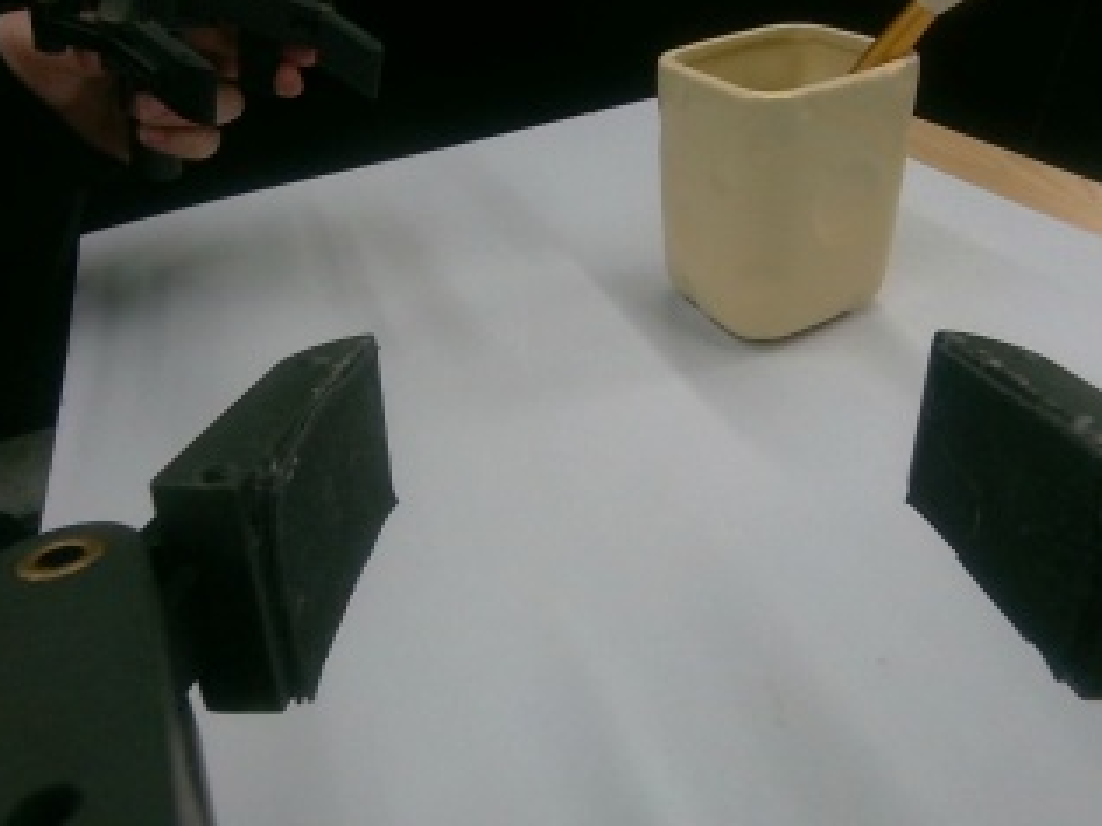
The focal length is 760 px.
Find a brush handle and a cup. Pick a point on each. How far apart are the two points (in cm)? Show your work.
Brush handle: pixel (890, 43), depth ≈ 29.0 cm
Cup: pixel (781, 124), depth ≈ 27.2 cm
Offset in the image plane ≈ 6.0 cm
Depth offset = 29.0 - 27.2 = 1.8 cm
Distance = √(offset in the image plane² + depth offset²) = √(6.0² + 1.8²) = 6.3 cm
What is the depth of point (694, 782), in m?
0.19
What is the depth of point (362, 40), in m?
0.35
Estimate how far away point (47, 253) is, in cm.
40.4
